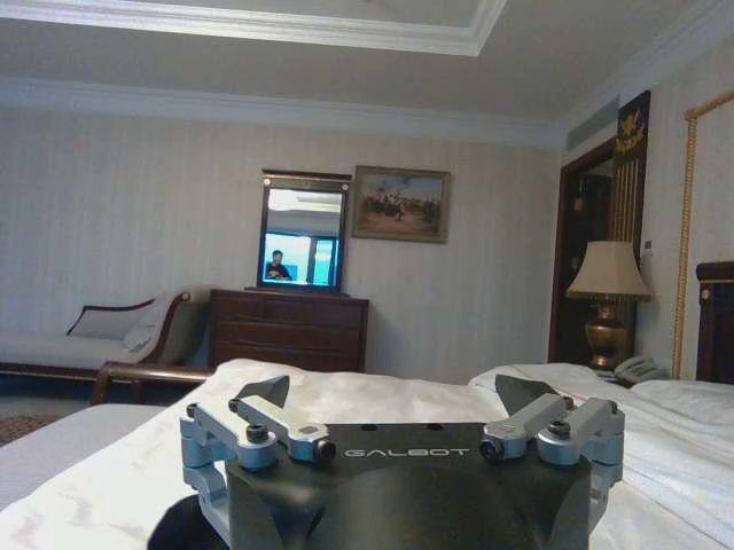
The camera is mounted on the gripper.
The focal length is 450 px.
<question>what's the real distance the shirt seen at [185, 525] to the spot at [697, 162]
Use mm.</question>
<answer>Estimated: 2659 mm.</answer>
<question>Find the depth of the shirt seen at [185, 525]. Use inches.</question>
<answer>The depth is 19.6 in.</answer>
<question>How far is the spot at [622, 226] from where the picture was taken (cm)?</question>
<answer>It's 280.1 cm away.</answer>
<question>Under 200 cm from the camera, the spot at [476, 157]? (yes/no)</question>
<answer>No.</answer>
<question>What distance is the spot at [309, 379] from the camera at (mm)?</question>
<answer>About 1583 mm from the camera.</answer>
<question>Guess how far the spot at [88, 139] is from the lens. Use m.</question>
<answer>Around 3.738 m.</answer>
